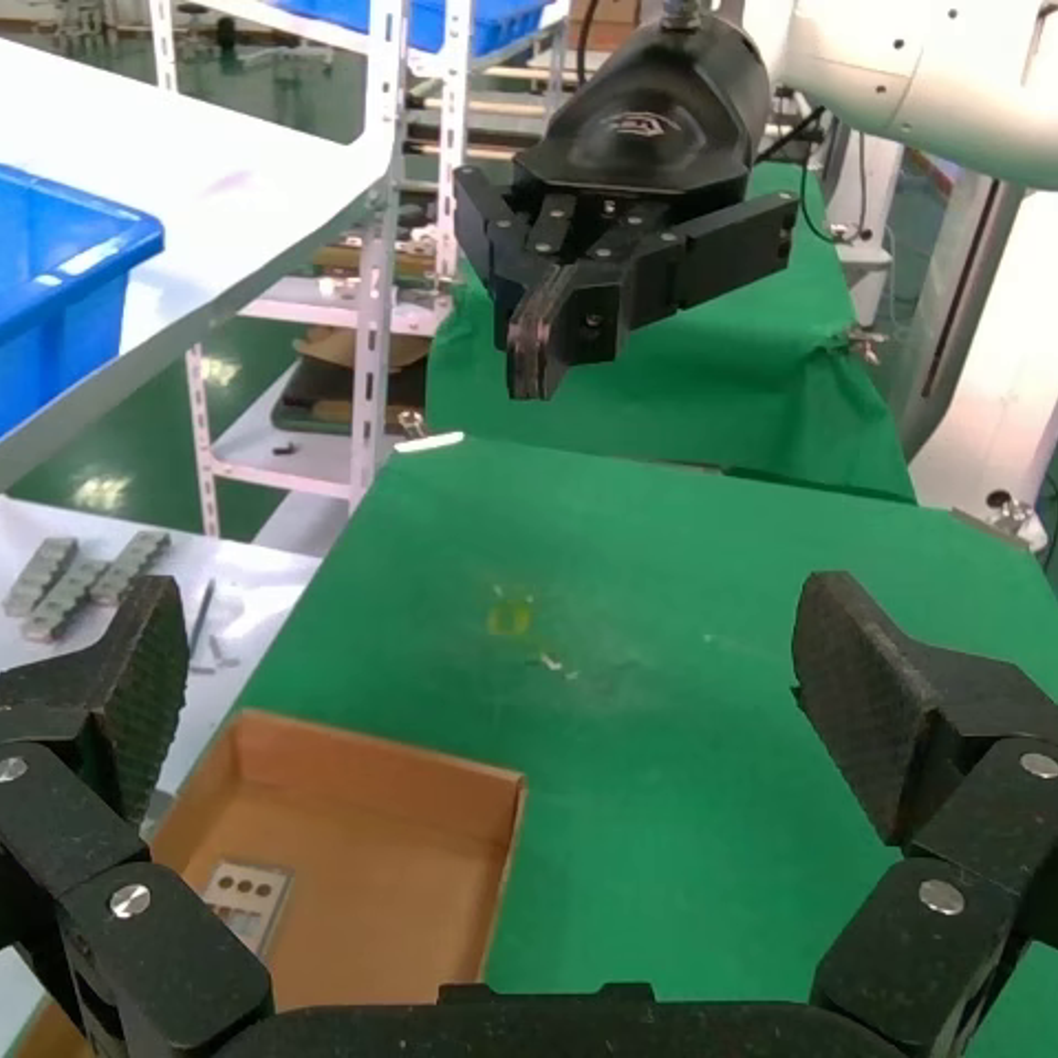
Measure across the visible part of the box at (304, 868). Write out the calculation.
Actual span ~ 19.0 cm
Opposite edges: (160, 832), (494, 915)
Apparent span = sqrt((494 - 160)**2 + (915 - 832)**2) = 344 px
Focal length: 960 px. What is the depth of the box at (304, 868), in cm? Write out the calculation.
Depth = focal length * actual span / apparent span = 960 * 19.0 / 344 = 53.0 cm
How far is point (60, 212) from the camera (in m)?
0.444
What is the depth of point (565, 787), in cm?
61.3
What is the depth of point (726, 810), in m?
0.605
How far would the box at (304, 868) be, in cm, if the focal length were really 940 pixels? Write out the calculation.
Depth = focal length * actual span / apparent span = 940 * 19.0 / 344 = 51.9 cm
